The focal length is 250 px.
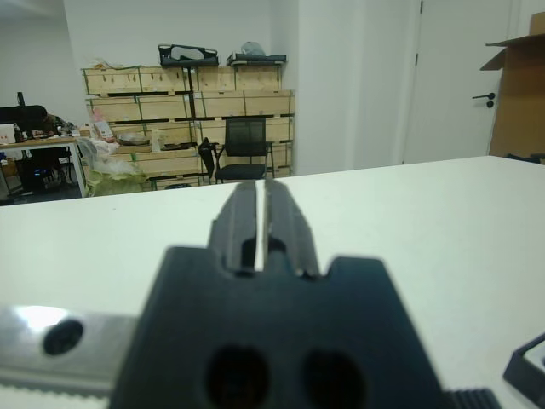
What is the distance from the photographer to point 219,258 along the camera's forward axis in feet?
0.208

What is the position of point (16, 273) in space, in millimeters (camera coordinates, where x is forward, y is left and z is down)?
(299, 293, 83)

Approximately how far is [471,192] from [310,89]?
2339 millimetres

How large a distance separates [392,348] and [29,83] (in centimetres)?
529.5

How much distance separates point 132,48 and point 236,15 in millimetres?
1213

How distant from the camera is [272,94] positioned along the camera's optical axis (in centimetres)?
266.2

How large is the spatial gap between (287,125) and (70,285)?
2.724m

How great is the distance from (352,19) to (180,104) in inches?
74.21

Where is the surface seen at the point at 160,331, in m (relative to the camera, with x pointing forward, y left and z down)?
(0.048, 0.018, 0.024)

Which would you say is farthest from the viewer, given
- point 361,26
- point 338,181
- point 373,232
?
point 361,26

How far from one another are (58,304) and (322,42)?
281.8cm

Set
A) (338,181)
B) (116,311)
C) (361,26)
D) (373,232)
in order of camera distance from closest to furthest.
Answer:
(116,311)
(373,232)
(338,181)
(361,26)

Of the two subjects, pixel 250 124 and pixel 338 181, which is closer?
pixel 338 181

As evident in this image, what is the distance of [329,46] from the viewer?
2.406 meters

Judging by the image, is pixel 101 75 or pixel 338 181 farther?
pixel 101 75

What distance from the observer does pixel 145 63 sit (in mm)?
2767

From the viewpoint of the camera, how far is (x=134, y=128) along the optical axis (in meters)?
2.726

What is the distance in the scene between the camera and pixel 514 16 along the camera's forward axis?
4.849 feet

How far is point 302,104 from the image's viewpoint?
257.9cm

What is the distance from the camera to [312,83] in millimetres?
2507

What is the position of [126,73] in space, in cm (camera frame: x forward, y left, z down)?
(261.6, 137.0, -137.9)

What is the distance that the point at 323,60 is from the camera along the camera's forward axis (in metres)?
2.439

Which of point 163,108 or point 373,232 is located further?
point 163,108
